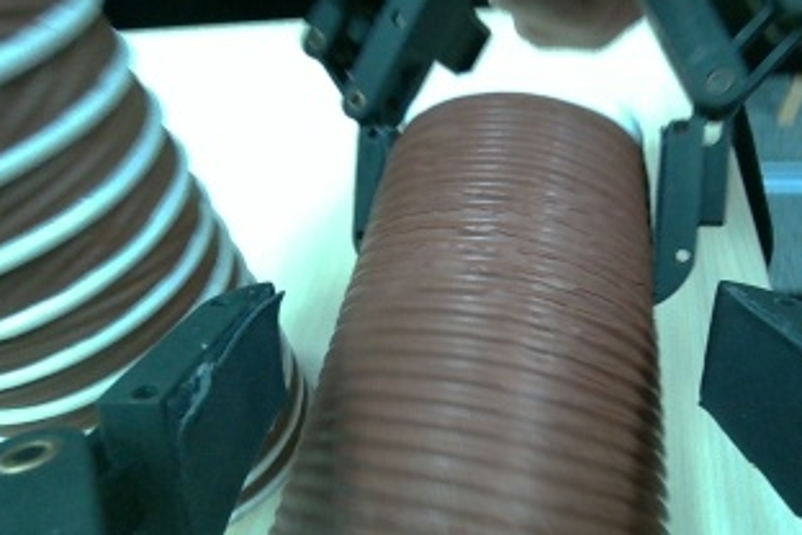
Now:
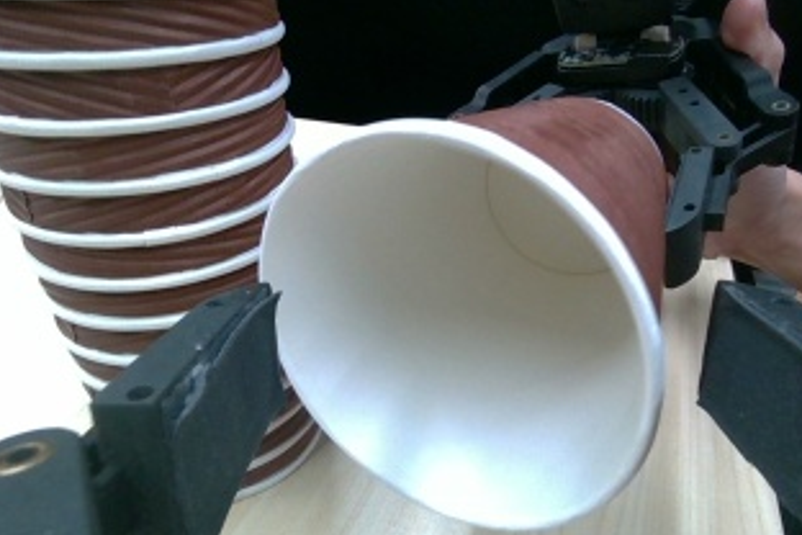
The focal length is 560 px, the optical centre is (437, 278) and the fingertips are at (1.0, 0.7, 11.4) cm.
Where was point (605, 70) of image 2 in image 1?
out of view
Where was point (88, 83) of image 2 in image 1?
out of view
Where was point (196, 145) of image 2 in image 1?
[22, 200]
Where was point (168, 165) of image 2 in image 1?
out of view
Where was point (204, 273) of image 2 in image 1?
[100, 341]
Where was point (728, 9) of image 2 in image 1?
out of view
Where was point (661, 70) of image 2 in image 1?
out of view
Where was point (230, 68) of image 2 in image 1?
[12, 95]
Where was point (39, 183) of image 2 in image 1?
out of view
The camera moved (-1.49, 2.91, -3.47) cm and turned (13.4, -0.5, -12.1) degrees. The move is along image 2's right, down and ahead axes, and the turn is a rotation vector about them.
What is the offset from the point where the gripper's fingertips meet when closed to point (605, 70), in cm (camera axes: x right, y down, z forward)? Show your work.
In image 1: out of view, so can't triangulate
Depth by eye: about 21.3 cm
Right of the camera = (x - centre x) * depth / focal length = (605 - 437) * 21.3 / 560 = 6.4 cm
Down from the camera = (y - centre y) * depth / focal length = (70 - 278) * 21.3 / 560 = -7.9 cm
Offset = (right, down, depth) - fingertips = (6.4, -7.9, 21.3) - (1.0, 0.7, 11.4) = (5.4, -8.6, 9.9) cm
Between the fingers? no
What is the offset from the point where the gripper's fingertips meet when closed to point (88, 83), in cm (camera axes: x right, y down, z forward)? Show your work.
In image 1: out of view, so can't triangulate
Depth by eye: about 12.9 cm
Right of the camera = (x - centre x) * depth / focal length = (88 - 437) * 12.9 / 560 = -8.0 cm
Down from the camera = (y - centre y) * depth / focal length = (83 - 278) * 12.9 / 560 = -4.5 cm
Offset = (right, down, depth) - fingertips = (-8.0, -4.5, 12.9) - (1.0, 0.7, 11.4) = (-9.0, -5.2, 1.5) cm
Between the fingers? no
